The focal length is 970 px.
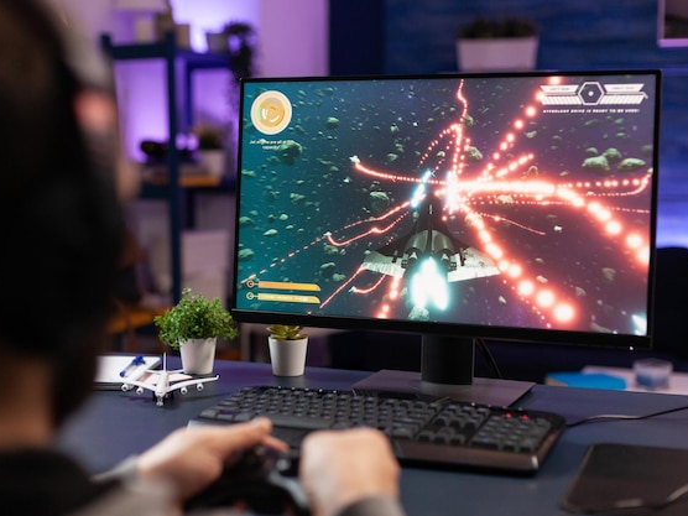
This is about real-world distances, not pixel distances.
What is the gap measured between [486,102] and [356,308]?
1.17ft

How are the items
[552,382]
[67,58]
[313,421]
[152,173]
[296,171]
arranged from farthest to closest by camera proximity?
[152,173], [552,382], [296,171], [313,421], [67,58]

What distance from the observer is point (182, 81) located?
187 inches

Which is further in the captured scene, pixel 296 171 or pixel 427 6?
pixel 427 6

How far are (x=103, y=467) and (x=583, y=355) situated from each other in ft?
10.1

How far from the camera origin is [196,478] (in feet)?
3.02

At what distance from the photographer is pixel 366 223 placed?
4.72ft

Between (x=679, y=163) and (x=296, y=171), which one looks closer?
(x=296, y=171)

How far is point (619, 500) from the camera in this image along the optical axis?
3.29ft

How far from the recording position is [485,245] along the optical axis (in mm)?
1371

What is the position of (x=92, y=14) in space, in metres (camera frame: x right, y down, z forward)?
(-1.14, -1.10, 4.40)

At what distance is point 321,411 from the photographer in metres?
1.26

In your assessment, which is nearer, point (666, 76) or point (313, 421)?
point (313, 421)

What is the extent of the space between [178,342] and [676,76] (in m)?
3.41

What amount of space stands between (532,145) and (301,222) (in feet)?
1.21

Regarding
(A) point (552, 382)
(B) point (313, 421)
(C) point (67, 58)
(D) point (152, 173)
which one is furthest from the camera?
(D) point (152, 173)

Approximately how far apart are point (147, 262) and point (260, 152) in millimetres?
3291

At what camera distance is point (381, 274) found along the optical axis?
1.43 metres

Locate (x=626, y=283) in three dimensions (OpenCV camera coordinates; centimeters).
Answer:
(38, 4, 131)

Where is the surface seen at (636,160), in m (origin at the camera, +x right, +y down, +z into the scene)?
(0.40, -0.13, 1.30)

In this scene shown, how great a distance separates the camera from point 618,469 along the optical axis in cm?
111

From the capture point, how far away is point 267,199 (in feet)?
4.94

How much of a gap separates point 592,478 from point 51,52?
0.79 m
